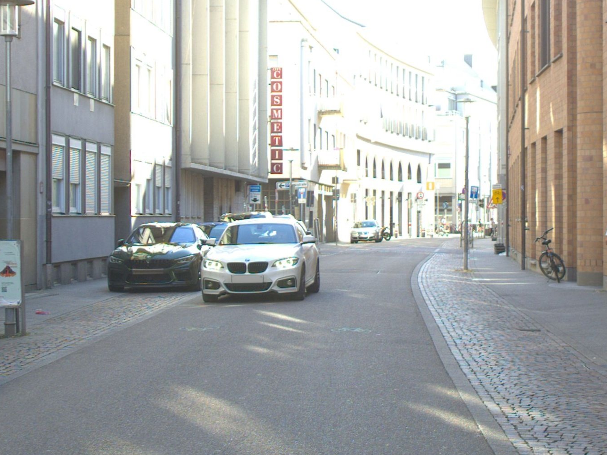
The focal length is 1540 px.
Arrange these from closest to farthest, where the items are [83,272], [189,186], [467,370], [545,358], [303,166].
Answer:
[467,370] < [545,358] < [83,272] < [189,186] < [303,166]

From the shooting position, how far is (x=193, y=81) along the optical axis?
4751 centimetres

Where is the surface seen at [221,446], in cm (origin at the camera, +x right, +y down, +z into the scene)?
(-51, 135, 959)

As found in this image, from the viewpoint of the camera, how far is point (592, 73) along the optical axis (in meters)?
32.1

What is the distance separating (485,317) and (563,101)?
16325mm

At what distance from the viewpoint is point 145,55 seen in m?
40.5

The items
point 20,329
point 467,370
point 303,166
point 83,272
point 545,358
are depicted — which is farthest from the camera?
point 303,166

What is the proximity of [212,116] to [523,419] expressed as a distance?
1587 inches

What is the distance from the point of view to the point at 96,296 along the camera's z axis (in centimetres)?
2857

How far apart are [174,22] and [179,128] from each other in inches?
122

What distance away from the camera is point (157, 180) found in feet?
138

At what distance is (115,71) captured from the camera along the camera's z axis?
120 ft

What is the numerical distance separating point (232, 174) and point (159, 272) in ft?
93.0

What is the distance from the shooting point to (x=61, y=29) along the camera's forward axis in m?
31.1

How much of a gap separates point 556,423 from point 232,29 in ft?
146

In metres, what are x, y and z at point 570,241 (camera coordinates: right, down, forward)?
(6.32, 0.32, 36.75)

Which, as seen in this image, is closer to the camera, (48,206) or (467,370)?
(467,370)

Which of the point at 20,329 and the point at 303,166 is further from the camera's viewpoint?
the point at 303,166

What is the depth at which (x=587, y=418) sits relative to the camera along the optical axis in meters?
11.6

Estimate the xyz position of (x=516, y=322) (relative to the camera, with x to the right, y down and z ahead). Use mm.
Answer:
(2994, 1324, 21819)

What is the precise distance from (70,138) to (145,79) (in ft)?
28.1

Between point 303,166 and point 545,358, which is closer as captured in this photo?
point 545,358

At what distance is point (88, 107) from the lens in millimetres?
33712
